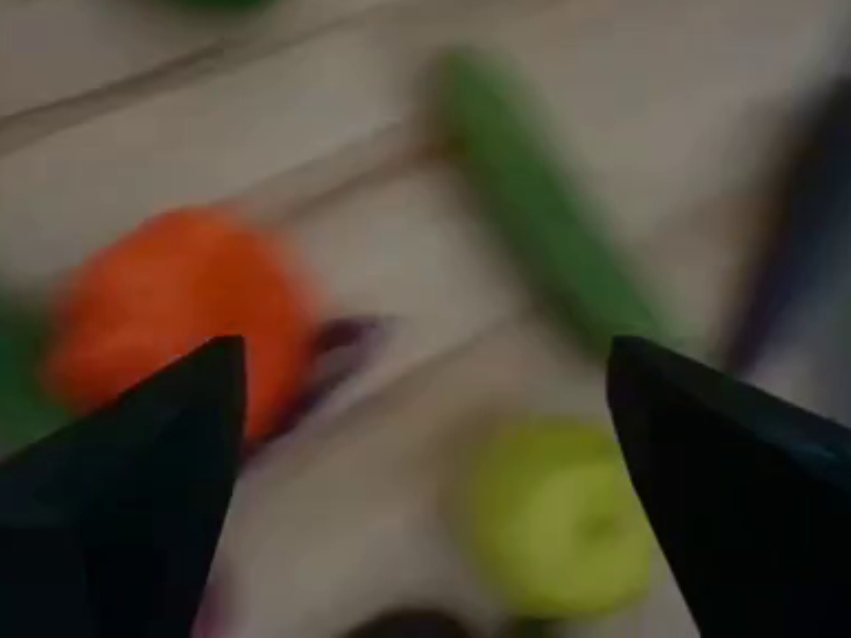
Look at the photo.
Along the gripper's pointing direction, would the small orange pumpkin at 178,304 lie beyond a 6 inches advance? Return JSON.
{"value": false}
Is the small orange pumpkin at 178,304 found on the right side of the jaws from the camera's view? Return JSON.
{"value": false}
